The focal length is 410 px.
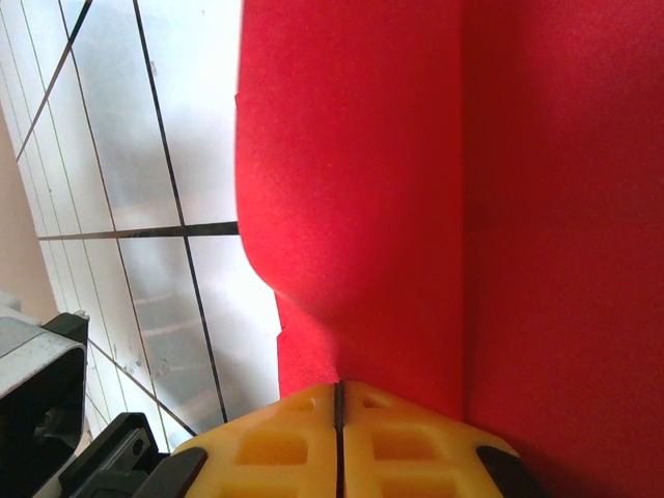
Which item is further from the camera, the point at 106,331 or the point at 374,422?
the point at 106,331

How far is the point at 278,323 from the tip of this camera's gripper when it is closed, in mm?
31

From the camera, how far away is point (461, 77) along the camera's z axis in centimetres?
6.0

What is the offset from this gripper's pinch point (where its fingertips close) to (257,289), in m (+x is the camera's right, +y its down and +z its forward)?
(-0.023, -0.024, 0.025)

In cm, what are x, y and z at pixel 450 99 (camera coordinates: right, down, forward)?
(1.8, -2.3, 6.2)

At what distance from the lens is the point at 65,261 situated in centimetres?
39.2

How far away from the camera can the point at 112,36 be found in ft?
0.526

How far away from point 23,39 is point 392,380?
37.3 cm

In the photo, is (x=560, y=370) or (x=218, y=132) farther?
(x=218, y=132)

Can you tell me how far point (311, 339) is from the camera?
99 mm

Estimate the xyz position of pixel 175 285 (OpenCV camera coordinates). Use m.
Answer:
(-0.065, 0.014, 0.171)

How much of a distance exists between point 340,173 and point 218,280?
75 millimetres

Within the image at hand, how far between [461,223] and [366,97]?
2.7cm

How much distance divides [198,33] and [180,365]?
14.3 cm

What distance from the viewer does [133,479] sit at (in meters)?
0.136

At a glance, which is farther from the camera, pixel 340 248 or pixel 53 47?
pixel 53 47

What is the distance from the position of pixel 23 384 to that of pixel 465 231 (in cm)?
10.0

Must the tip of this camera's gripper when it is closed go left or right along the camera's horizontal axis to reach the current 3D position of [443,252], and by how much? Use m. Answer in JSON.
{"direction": "right", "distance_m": 0.017}

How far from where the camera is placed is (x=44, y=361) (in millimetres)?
97

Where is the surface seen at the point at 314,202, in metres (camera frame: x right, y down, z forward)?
(-0.003, -0.011, 0.086)

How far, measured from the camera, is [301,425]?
7.0 centimetres

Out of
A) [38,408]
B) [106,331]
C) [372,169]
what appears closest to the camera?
[372,169]

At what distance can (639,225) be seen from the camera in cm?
4.7

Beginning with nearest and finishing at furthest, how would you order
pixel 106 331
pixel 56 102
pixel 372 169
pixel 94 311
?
pixel 372 169
pixel 56 102
pixel 106 331
pixel 94 311

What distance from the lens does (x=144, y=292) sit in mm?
208

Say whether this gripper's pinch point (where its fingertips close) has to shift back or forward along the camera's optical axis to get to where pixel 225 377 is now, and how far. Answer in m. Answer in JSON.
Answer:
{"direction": "forward", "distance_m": 0.059}

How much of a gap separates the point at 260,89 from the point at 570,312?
0.076 m
